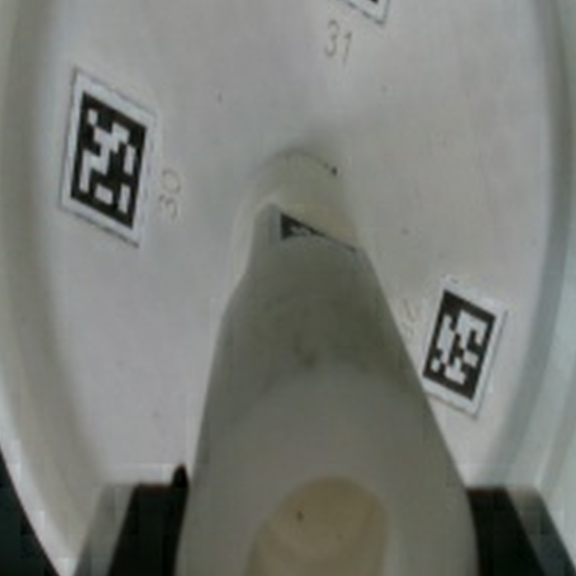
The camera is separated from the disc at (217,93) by 14 centimeters.
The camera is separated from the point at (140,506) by 8 centimeters.
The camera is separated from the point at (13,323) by 15 centimeters.
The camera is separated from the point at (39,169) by 15 centimeters.
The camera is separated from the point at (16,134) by 14 centimeters.
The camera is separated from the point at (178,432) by 17 centimeters.
